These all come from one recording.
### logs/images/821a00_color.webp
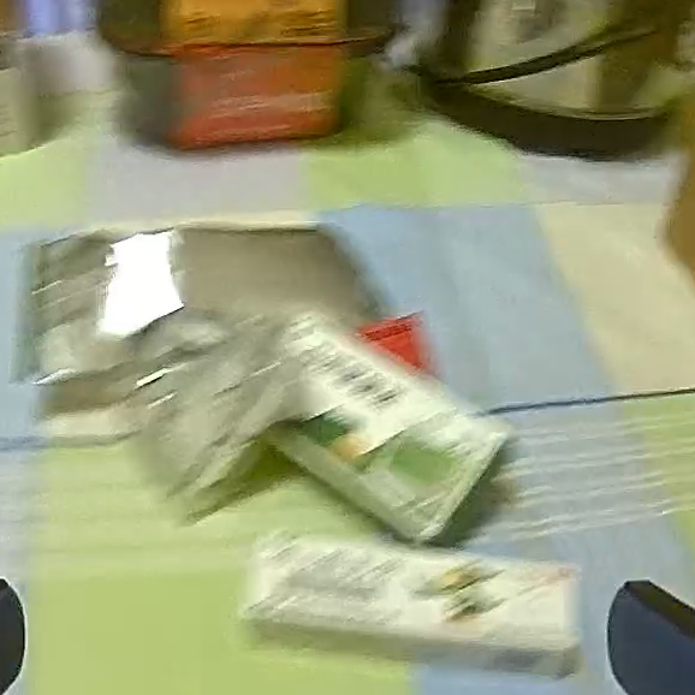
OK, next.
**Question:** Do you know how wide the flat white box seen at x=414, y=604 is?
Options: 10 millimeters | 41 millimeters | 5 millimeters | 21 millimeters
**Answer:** 41 millimeters

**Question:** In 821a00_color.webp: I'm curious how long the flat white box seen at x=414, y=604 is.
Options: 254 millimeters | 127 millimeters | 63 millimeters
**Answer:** 127 millimeters

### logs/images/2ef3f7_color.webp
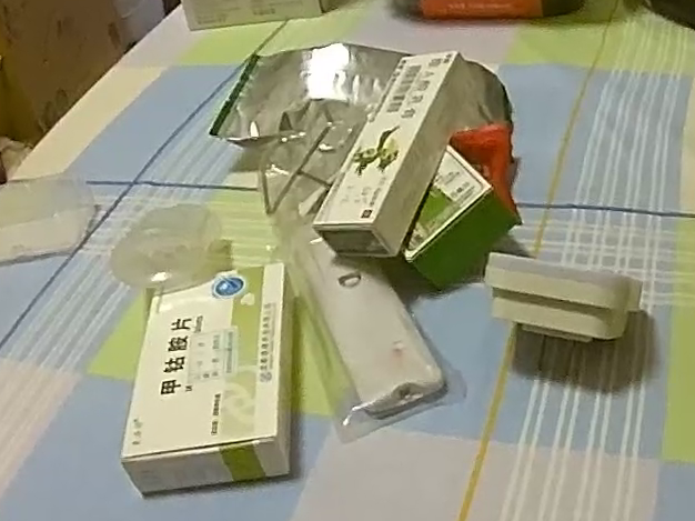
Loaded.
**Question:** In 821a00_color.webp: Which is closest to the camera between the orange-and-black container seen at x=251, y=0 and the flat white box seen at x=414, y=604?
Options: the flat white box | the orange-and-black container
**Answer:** the flat white box

